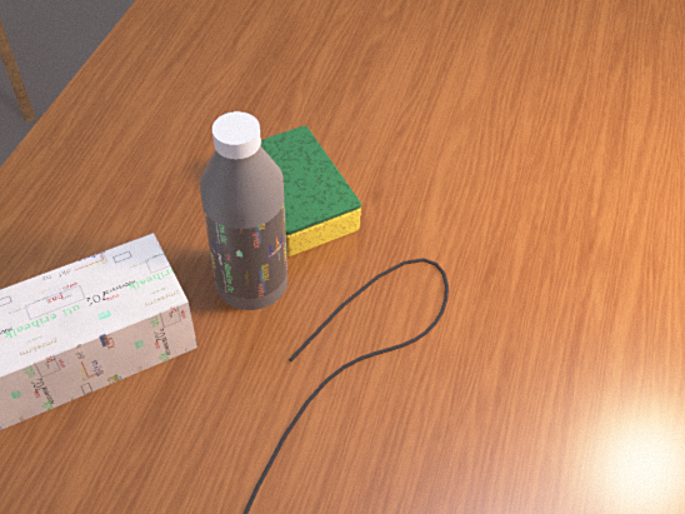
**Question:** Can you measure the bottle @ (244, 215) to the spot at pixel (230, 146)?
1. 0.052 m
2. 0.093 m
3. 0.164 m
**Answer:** 1.

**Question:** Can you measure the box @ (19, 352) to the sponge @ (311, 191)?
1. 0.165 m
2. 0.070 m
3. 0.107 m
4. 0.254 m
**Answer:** 4.

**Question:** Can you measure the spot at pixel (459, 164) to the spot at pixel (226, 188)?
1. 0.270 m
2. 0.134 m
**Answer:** 1.

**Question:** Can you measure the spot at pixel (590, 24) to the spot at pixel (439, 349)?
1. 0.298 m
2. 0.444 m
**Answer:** 2.

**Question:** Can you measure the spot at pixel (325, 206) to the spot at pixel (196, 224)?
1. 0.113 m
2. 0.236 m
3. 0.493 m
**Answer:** 1.

